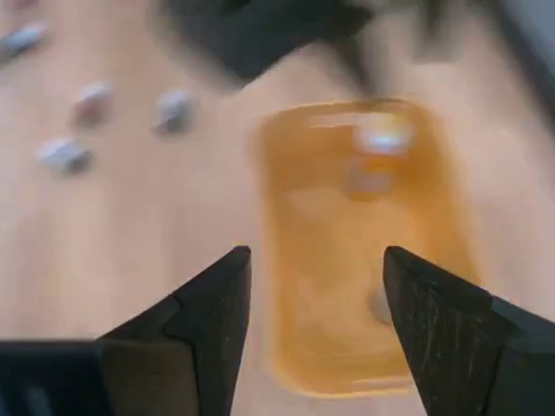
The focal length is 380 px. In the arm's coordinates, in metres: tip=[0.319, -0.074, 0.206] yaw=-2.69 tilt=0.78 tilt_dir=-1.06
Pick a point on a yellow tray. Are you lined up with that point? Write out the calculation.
Yellow tray: pixel (337, 350)
Going straight down, the gripper lands at: (304, 334)
Error right in the picture ≈ 0.026 m
Error up in the picture ≈ -0.011 m
Picture right, in the arm's axes = (cos(yaw), sin(yaw)) = (cos(-2.69), sin(-2.69)) = (-0.900, -0.436)
Picture up, in the arm's axes = (-sin(yaw), cos(yaw)) = (0.436, -0.900)
Move = error right * picture right + error up * picture up = 0.026 * (-0.900, -0.436) + (-0.011) * (0.436, -0.900) = (-0.028, -0.001) m
New position = tip + move = (0.319, -0.074) + (-0.028, -0.001) = (0.291, -0.075) m
Distance to move = sqrt((-0.028)^2 + (-0.001)^2) = 0.028 m
Lined up (within 0.02 m)? 0.028 >= 0.02, so no
